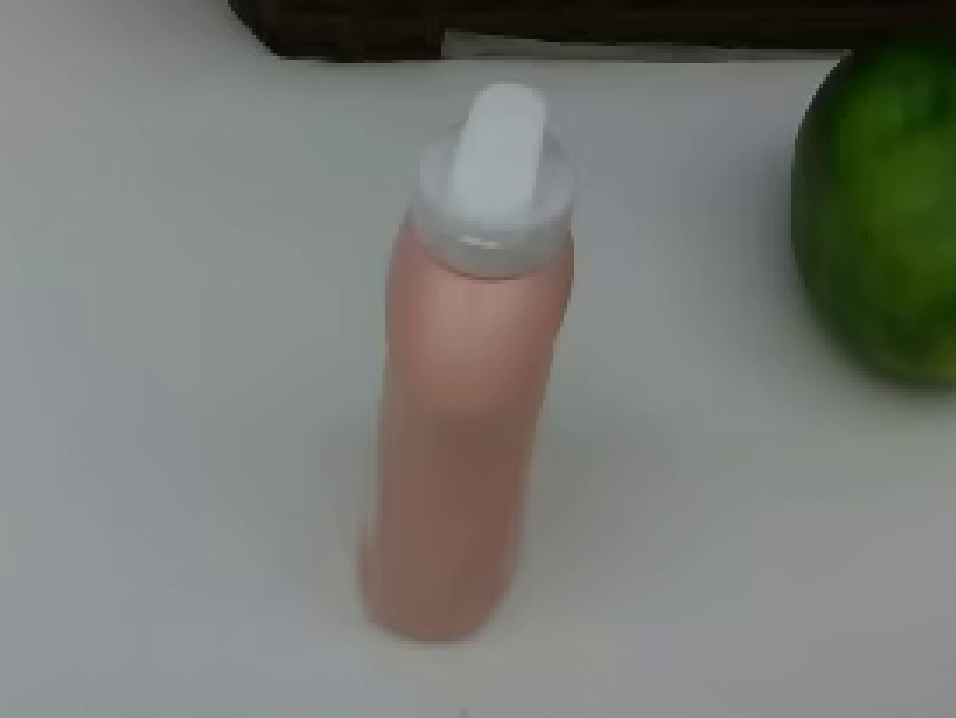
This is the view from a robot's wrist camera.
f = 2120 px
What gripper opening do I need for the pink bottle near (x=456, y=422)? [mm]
about 29 millimeters
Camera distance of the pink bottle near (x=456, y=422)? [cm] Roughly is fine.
about 37 centimeters
